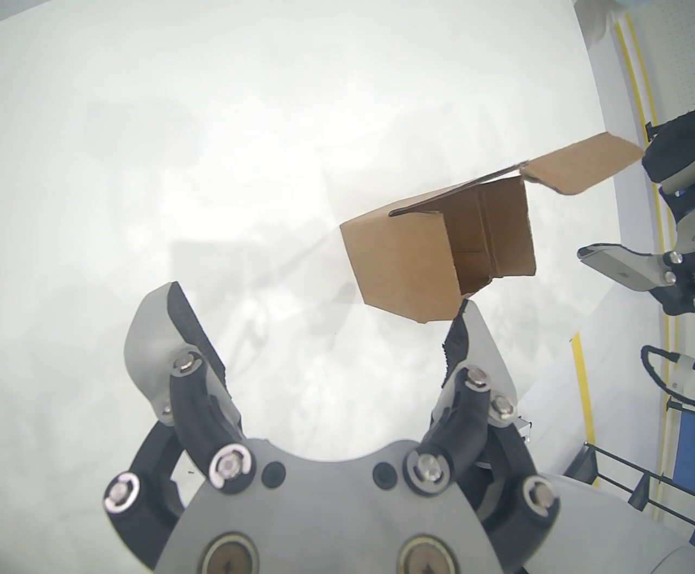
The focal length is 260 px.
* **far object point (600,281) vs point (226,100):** point (600,281)
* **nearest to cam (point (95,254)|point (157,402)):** point (157,402)
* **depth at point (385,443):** 28.6 centimetres
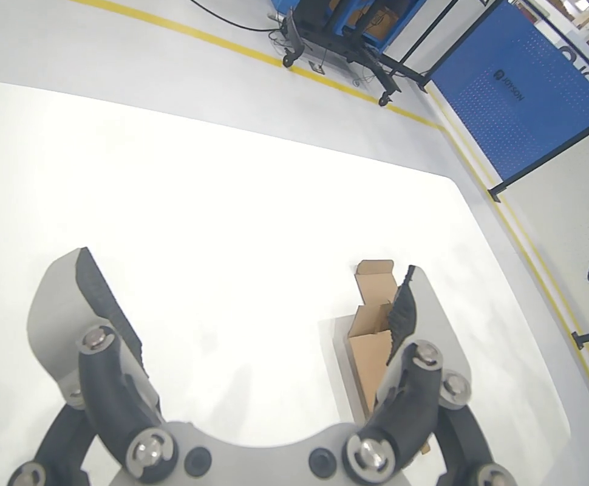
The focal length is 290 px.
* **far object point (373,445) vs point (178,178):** point (178,178)
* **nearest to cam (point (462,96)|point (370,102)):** point (370,102)
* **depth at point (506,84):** 280.9 centimetres
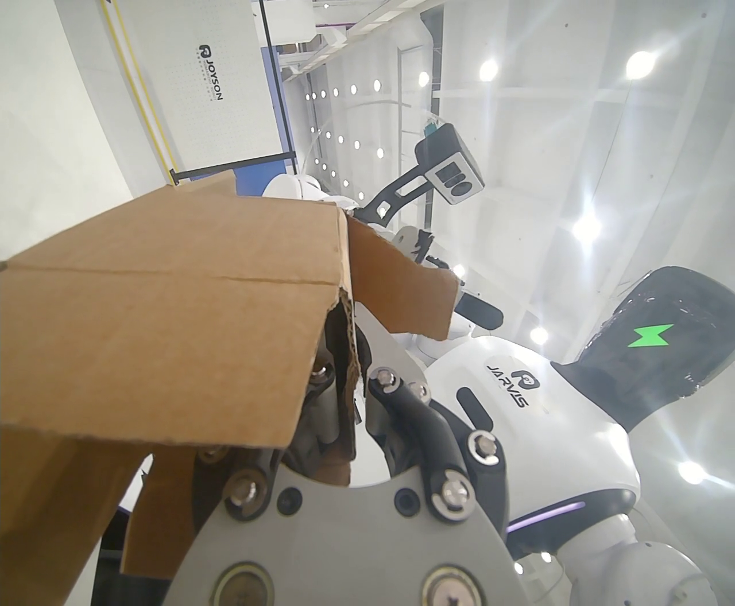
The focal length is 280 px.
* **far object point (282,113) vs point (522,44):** point (522,44)
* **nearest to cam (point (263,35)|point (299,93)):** point (263,35)
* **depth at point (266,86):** 228.2 centimetres
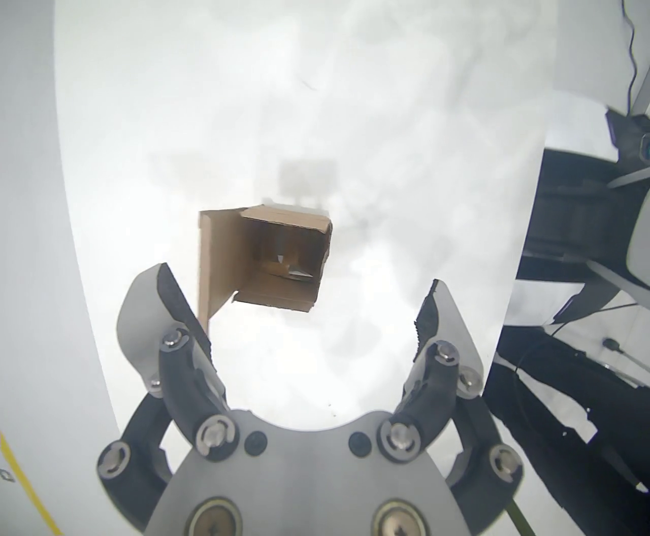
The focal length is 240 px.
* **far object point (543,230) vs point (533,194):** point (543,230)
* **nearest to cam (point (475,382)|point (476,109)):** point (475,382)
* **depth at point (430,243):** 31.4 centimetres
